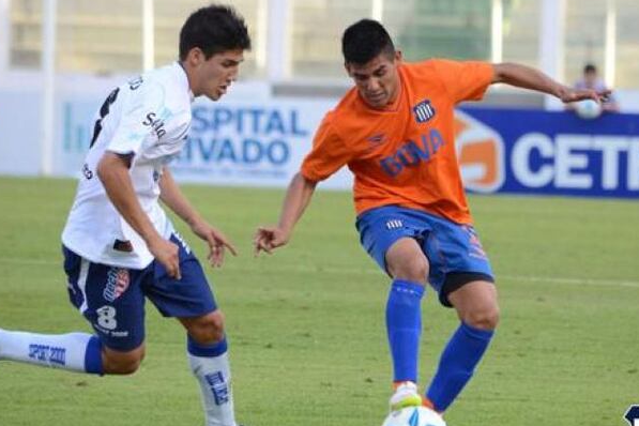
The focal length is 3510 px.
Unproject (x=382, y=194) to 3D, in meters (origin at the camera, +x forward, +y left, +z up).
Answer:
(15.70, -0.28, 0.08)

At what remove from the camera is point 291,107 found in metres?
49.1

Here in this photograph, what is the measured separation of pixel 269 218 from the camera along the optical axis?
124ft

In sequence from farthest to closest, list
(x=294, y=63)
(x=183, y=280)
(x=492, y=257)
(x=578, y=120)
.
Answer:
1. (x=294, y=63)
2. (x=578, y=120)
3. (x=492, y=257)
4. (x=183, y=280)

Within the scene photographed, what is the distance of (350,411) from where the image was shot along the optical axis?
16551 millimetres

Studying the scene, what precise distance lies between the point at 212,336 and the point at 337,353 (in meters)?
5.73

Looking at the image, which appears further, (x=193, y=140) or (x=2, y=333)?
(x=193, y=140)

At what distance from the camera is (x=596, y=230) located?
37.7 metres

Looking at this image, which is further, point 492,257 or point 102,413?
point 492,257

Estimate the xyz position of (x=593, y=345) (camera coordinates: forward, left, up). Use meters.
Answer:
(21.20, -1.65, -0.80)

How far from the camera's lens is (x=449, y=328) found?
2266cm

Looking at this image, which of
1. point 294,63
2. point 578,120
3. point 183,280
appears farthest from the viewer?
point 294,63

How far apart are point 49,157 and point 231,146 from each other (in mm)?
3495

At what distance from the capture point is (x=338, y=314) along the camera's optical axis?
2366 centimetres

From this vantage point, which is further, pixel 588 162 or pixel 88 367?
pixel 588 162

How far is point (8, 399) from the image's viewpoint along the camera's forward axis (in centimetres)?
1677

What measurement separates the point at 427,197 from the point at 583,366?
4.15m

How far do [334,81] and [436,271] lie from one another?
4090 cm

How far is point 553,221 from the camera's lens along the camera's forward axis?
131 feet

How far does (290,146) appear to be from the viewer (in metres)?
49.0

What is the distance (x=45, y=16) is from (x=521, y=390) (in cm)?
3658

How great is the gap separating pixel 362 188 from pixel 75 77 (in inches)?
1518

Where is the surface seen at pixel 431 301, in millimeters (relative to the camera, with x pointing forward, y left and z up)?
(25618, -820, -645)
